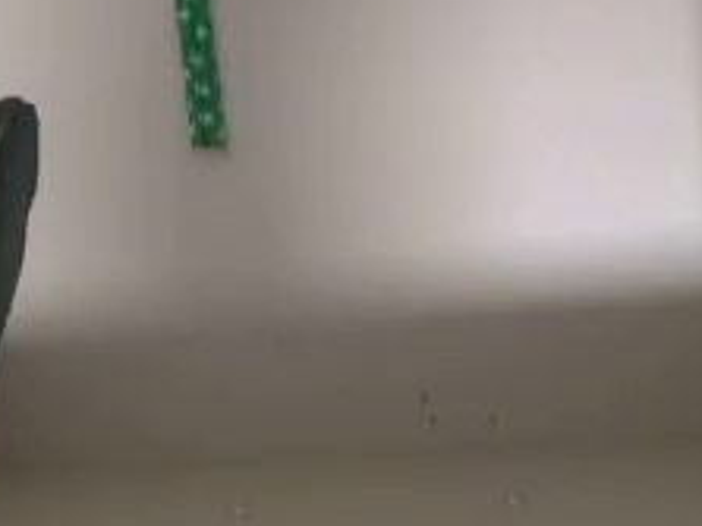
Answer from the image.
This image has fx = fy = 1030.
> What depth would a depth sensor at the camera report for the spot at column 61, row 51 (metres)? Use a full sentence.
Looking through the camera, the spot at column 61, row 51 is about 0.425 metres away.
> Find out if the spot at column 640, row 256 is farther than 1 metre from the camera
no
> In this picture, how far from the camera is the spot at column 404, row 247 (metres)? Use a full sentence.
The spot at column 404, row 247 has a depth from the camera of 0.418 metres.
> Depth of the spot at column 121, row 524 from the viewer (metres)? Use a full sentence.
The camera is separated from the spot at column 121, row 524 by 0.370 metres.
